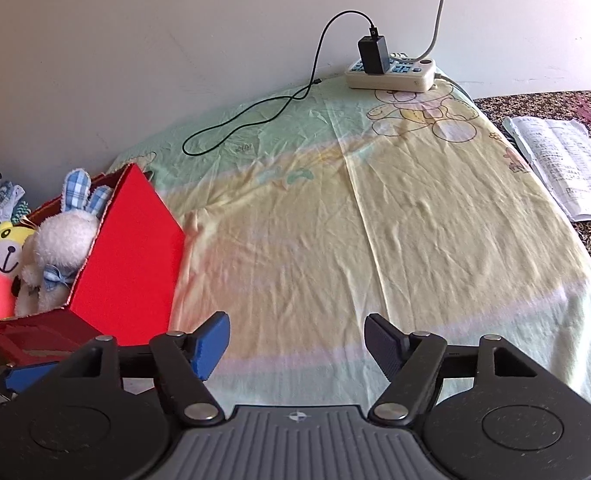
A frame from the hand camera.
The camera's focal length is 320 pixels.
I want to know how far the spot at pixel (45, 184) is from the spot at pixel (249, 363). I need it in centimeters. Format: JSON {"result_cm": 91.3}
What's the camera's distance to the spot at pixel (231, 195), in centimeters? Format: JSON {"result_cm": 43.7}
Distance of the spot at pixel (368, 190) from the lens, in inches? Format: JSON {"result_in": 14.6}
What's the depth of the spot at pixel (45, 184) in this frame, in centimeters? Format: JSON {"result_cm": 76.1}
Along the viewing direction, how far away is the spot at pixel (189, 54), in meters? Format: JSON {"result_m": 0.565}
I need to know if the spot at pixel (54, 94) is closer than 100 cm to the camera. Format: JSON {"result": true}
